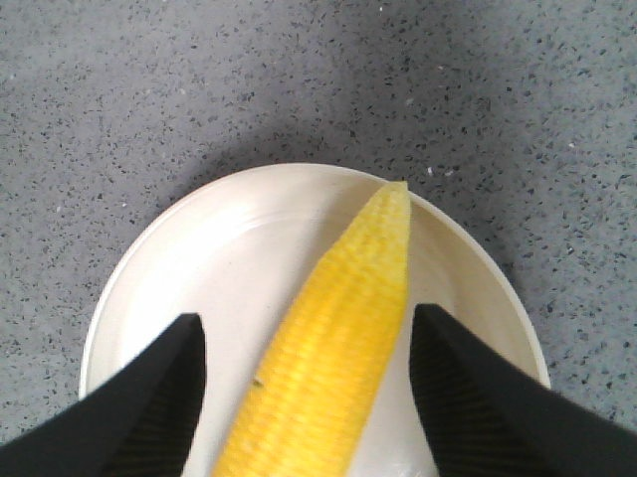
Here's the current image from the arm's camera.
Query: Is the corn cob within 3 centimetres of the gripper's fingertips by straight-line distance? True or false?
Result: false
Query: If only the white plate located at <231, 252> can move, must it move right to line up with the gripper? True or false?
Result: true
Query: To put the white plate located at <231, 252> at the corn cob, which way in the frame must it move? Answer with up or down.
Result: down
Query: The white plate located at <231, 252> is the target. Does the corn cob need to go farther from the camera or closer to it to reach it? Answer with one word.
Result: farther
